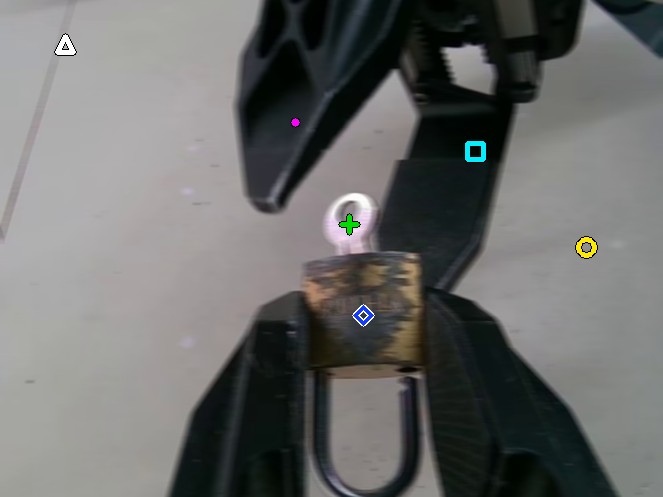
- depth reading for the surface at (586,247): 21.0 centimeters
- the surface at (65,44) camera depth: 36.7 centimeters
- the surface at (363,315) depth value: 9.1 centimeters
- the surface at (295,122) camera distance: 8.1 centimeters
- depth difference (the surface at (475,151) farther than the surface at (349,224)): 2.0 centimeters
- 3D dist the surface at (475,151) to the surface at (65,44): 36.5 centimeters
